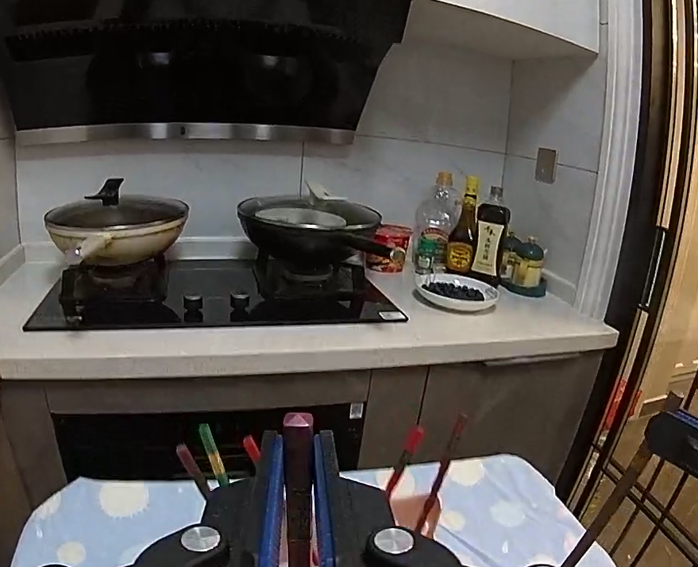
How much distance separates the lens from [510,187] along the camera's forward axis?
1482 millimetres

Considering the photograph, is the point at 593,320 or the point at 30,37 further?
the point at 593,320

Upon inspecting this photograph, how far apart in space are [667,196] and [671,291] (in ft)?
0.75

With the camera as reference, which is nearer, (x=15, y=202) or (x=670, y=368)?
(x=15, y=202)

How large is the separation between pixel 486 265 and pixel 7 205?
1257 millimetres

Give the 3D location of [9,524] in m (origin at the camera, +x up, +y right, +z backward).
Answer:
(-0.422, -0.594, -0.632)

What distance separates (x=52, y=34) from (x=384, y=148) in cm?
93.1

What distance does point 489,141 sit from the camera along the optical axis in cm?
147.2

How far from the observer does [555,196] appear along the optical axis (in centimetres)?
127.8

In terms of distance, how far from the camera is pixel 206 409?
2.674 feet

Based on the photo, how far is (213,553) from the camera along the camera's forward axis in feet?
0.22

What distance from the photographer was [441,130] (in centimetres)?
141.2

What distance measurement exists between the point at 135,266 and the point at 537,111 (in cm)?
118.1

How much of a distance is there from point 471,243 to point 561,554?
2.987ft

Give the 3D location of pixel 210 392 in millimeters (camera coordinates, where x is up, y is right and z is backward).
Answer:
(-188, -237, -805)

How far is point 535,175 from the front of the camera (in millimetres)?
1360

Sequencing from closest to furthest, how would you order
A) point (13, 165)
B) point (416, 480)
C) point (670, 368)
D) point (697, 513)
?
1. point (416, 480)
2. point (697, 513)
3. point (13, 165)
4. point (670, 368)

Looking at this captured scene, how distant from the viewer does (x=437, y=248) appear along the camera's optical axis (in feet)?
4.42

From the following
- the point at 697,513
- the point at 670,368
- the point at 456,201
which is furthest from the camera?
the point at 670,368

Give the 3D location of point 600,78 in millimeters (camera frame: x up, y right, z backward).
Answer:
(530, 654, -1059)

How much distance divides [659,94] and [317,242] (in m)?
0.91

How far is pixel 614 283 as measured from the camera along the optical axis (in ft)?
3.59

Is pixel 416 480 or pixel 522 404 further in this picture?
pixel 522 404
